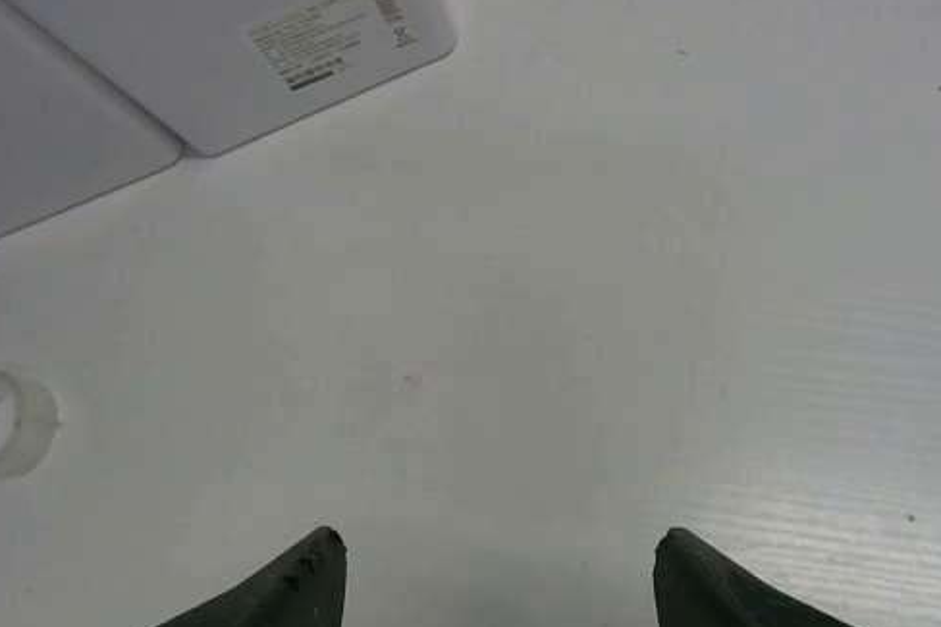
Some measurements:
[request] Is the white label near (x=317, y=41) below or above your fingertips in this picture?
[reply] Above
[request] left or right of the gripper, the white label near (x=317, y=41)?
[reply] Left
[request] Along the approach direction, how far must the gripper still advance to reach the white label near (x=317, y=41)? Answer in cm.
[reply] Roughly 26.2cm
